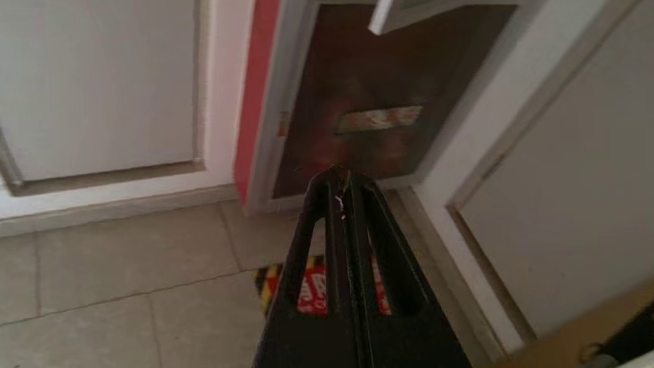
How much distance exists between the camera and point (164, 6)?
39.09 inches

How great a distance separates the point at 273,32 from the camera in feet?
3.099

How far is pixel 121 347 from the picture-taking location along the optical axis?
1.184 m

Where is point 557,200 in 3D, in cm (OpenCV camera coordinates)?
(61.9, 4.7, 119.7)

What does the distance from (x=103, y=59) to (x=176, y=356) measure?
2.723 ft

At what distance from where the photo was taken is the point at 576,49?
1080 mm

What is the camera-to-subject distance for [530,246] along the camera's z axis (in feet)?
4.255

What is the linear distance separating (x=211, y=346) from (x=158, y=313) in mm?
192

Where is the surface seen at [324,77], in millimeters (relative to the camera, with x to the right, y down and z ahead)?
(-7, -256, 1062)

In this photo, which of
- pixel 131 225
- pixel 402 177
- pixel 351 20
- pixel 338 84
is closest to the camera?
pixel 351 20

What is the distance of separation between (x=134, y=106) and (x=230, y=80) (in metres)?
0.271

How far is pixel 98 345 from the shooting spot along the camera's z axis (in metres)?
1.168

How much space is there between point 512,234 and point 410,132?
0.445 meters

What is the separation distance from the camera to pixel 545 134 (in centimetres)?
120.7

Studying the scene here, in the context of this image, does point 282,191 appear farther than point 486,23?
Yes

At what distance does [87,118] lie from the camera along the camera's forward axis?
112.8cm

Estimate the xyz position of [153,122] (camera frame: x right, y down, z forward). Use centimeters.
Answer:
(-49.8, -17.7, 123.0)

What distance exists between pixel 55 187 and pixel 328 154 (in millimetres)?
811

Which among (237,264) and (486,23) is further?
(237,264)

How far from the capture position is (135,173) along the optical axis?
1.328 metres

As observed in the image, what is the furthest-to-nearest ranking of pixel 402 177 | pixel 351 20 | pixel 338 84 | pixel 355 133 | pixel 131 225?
pixel 402 177 > pixel 131 225 > pixel 355 133 > pixel 338 84 > pixel 351 20

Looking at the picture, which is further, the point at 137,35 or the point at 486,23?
the point at 486,23

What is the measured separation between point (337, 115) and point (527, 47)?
534 millimetres
